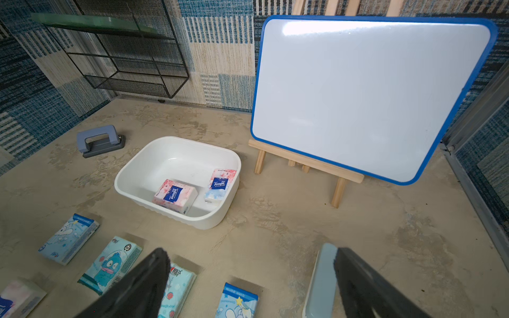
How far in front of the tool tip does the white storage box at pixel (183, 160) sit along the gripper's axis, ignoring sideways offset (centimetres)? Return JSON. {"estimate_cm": 35.6}
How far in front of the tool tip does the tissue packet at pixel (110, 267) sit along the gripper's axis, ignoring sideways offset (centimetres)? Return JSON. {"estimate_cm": 12.1}
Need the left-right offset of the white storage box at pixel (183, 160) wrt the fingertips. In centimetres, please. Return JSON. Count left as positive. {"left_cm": 18.5}
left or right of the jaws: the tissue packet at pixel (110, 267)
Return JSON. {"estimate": "left"}
